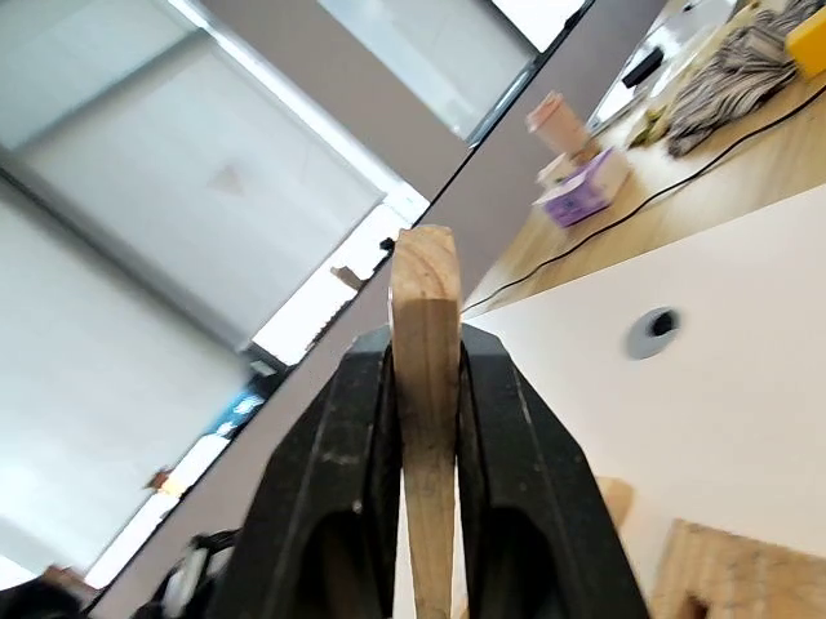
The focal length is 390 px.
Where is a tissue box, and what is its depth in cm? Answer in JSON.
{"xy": [589, 190], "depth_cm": 68.5}
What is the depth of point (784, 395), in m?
0.239
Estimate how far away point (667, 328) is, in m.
0.357
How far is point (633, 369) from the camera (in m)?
0.360
